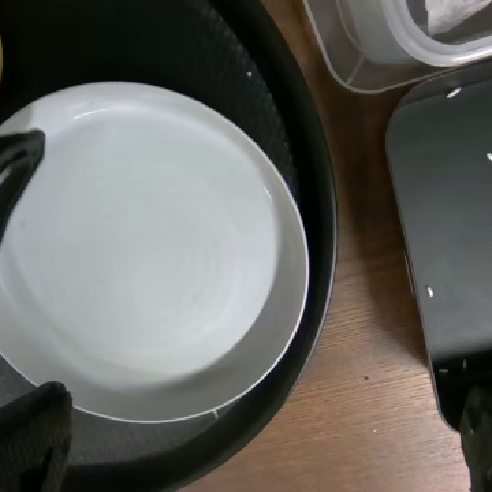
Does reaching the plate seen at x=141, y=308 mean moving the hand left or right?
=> left
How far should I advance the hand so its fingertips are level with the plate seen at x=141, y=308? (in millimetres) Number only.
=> 147
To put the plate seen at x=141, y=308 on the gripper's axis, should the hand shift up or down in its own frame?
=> down
